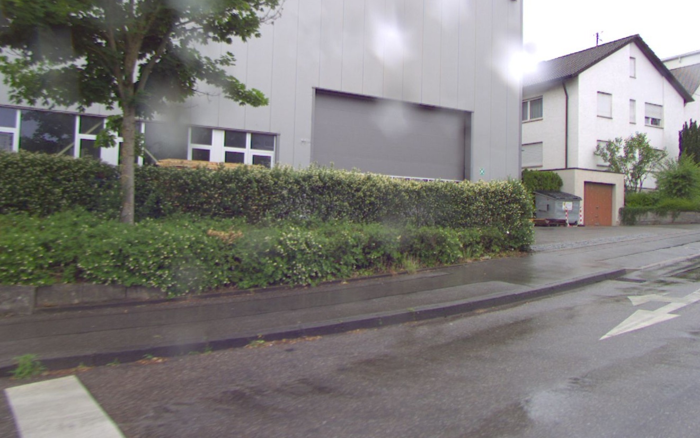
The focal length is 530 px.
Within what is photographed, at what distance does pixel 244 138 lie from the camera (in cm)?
1887

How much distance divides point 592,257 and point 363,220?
5.00m

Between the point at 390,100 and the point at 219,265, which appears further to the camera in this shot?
the point at 390,100

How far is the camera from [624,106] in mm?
32020

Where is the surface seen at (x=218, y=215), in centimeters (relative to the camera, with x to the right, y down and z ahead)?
(-230, -6, 907)

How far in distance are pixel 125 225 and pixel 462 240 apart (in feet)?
19.6

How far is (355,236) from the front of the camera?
8848 millimetres

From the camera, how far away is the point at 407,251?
939 centimetres

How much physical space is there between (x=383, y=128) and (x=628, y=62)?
1878cm

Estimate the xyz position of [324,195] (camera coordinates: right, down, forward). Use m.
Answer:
(-0.50, -0.43, 10.08)

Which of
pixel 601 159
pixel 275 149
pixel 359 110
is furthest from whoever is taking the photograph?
pixel 601 159

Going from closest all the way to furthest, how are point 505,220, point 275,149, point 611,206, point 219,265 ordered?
point 219,265
point 505,220
point 275,149
point 611,206

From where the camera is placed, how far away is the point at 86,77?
8.14 metres

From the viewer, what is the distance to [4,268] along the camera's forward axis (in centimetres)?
617

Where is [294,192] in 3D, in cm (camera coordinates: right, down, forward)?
(-104, -49, 977)

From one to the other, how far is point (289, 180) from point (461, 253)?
3541 mm

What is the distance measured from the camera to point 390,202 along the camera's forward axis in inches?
423

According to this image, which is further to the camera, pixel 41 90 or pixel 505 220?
pixel 505 220

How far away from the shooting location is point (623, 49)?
3203 centimetres

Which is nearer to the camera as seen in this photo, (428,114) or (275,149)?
(275,149)

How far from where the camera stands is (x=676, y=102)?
34869 mm

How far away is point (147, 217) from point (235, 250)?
1.62 meters

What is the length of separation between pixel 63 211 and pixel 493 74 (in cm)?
2114
